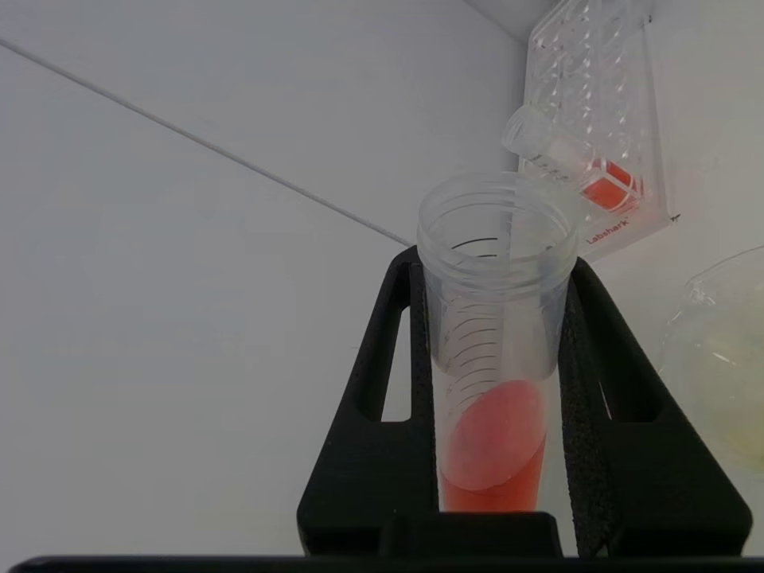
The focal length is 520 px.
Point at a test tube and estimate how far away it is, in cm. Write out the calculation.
Pixel: (539, 140)
Edge pixels: (508, 121), (634, 201)
Apparent size = √((634 - 508)² + (201 - 121)²) = 149 px
Real size ≈ 10.3 cm
Distance from the camera = focal length · real size / apparent size = 520 · 10.3 / 149 = 35.9 cm
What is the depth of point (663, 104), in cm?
41.0
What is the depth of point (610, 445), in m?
0.073
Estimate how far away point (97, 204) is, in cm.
31.9
